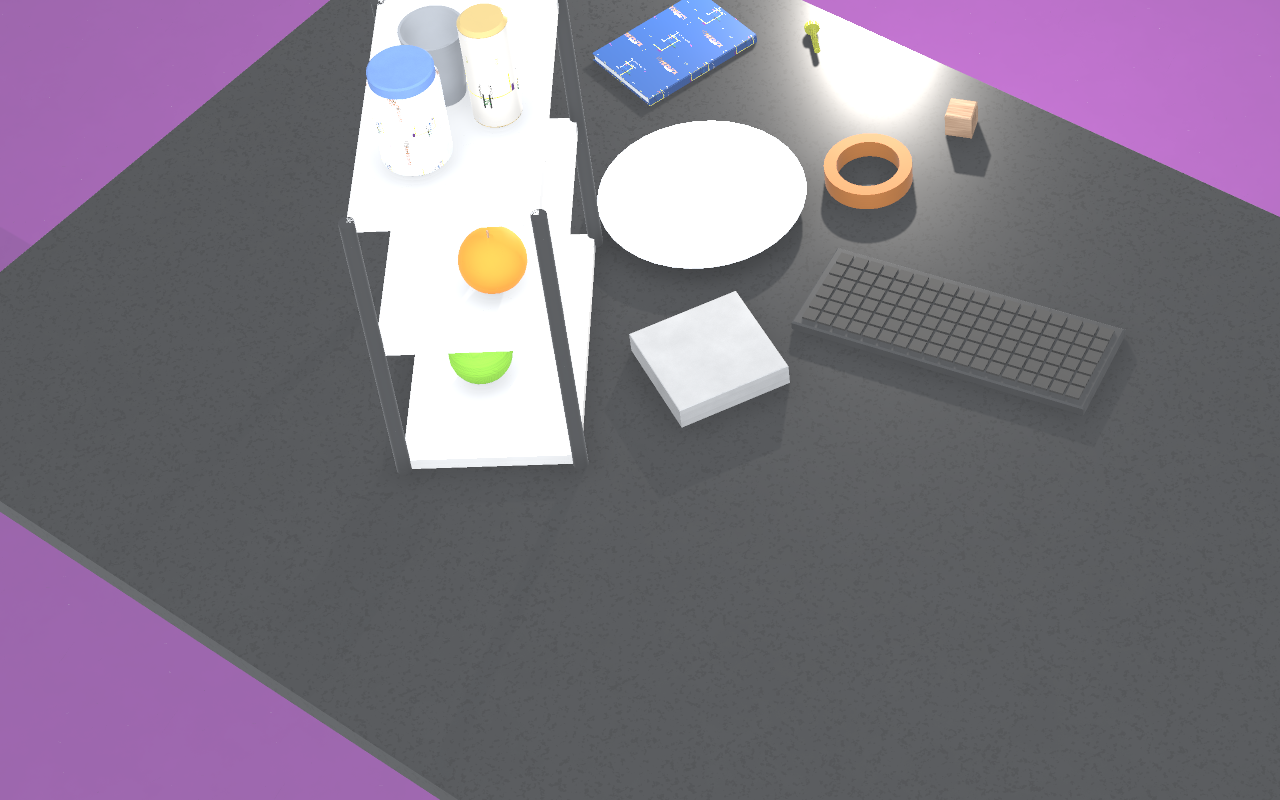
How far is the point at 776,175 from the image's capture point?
12.199 ft

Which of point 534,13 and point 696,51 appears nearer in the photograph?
point 534,13

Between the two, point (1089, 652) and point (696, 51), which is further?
point (696, 51)

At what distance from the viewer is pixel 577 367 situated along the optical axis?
139.20 inches

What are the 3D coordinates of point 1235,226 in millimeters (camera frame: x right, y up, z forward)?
(697, 203, 3604)

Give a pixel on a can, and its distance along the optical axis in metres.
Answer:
(489, 65), 3.187 metres

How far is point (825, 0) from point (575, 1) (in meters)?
0.98

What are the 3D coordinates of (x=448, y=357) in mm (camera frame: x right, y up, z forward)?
(-222, 49, 3566)

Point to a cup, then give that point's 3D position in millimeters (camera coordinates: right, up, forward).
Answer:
(440, 44), at (-213, 380, 3289)

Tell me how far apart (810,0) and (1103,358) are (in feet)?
5.10

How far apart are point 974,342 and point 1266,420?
0.34 metres

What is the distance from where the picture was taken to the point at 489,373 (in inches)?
137.58

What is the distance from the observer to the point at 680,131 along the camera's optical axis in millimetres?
3776

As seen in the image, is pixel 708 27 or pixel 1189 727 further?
pixel 708 27

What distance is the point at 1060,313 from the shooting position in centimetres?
352.0

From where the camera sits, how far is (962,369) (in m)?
3.48

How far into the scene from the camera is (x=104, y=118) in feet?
15.95

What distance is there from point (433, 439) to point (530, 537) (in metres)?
0.18

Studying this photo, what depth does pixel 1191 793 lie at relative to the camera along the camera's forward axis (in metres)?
3.09
